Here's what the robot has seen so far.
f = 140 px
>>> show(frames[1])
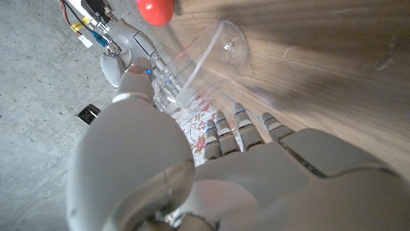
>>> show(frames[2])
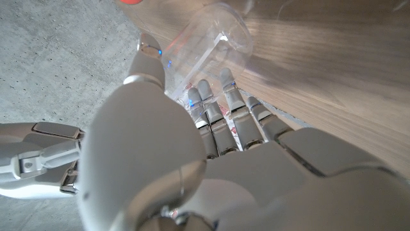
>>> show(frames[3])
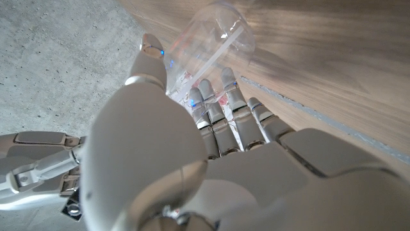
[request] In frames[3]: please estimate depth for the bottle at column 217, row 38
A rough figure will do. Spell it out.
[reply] fourteen centimetres
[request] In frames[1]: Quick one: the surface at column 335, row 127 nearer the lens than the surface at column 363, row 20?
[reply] no
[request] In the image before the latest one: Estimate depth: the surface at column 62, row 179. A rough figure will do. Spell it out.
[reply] seventeen centimetres
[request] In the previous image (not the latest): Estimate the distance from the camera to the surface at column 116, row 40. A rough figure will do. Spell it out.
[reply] sixty-seven centimetres
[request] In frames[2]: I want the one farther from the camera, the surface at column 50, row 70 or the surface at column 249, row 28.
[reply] the surface at column 50, row 70
